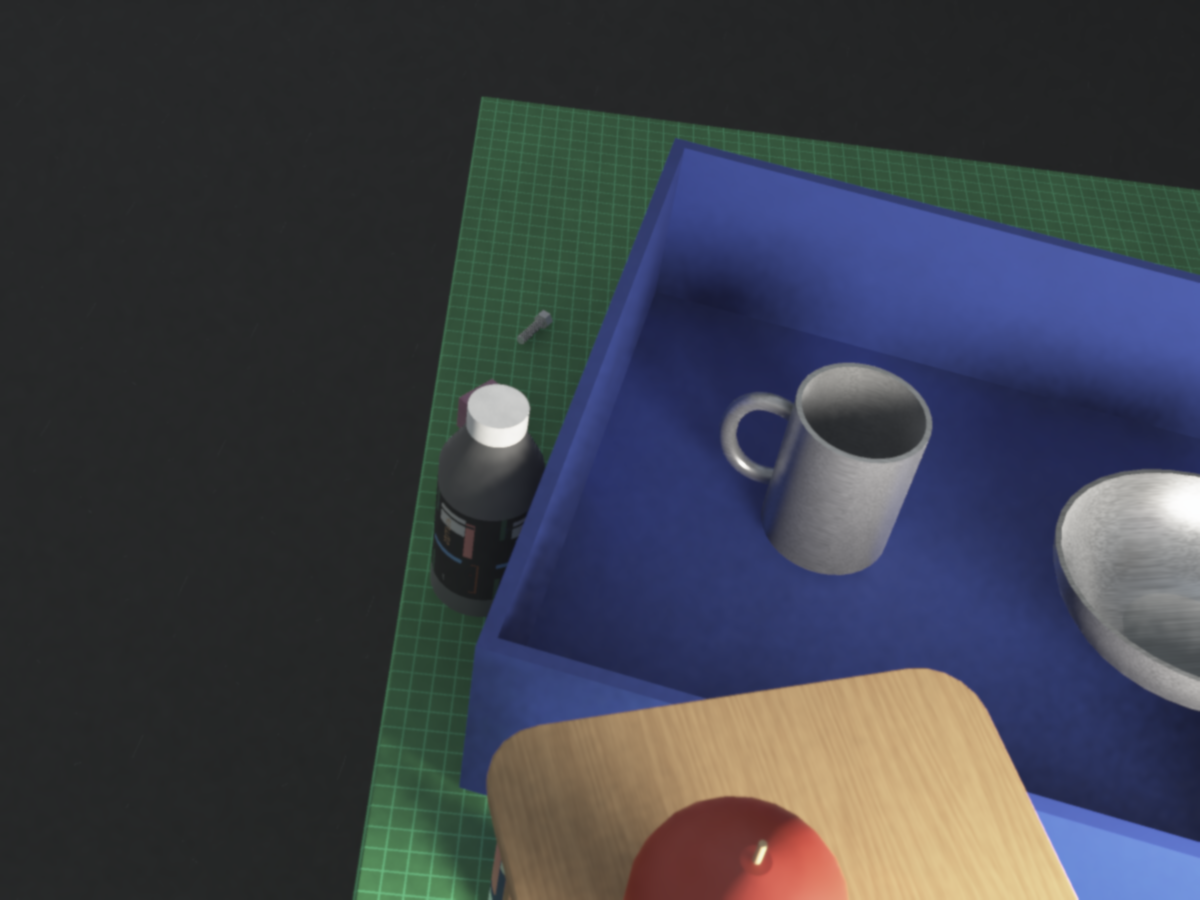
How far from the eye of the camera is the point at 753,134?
118.5 cm

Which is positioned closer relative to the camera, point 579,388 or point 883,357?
point 579,388

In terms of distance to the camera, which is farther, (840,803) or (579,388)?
(579,388)

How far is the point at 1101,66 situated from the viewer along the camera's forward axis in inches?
113.34

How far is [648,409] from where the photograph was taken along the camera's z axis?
97.3 centimetres

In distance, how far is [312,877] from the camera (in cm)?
163.2

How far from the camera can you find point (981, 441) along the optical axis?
3.252 feet

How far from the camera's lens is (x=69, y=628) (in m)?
1.797

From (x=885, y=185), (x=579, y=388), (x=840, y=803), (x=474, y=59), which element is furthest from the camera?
(x=474, y=59)

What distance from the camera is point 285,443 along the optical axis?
6.641 feet

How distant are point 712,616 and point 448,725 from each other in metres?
0.161

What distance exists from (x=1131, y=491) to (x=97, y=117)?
1.945 meters

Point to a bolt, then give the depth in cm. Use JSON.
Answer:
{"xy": [535, 326], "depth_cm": 100.5}

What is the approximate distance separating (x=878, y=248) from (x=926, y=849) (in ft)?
1.616

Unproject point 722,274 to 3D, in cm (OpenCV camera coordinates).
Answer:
(7.9, -11.3, 102.3)

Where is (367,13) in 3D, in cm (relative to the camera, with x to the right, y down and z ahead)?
(-39.5, -74.2, 269.8)

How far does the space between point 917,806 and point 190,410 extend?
1608mm

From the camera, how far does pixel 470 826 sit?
30.36 inches
